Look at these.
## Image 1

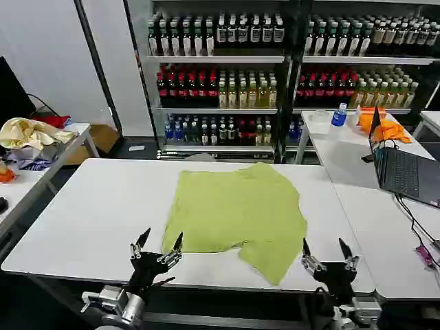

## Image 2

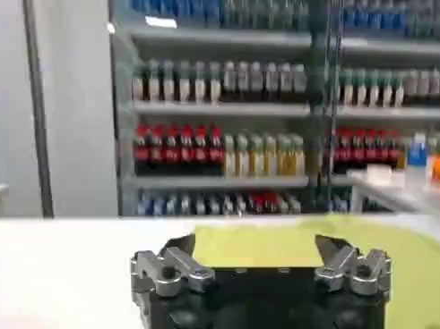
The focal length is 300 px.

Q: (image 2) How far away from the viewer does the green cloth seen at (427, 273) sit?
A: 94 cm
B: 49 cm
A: B
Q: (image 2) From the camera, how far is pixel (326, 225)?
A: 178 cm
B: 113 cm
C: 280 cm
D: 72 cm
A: D
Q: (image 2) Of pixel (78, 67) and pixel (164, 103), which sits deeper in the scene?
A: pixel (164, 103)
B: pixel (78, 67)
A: B
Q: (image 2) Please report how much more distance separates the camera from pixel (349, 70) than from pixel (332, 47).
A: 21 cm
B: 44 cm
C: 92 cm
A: A
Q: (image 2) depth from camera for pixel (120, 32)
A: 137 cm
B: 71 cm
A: A
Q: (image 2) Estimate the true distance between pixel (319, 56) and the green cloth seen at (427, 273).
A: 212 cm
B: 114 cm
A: B
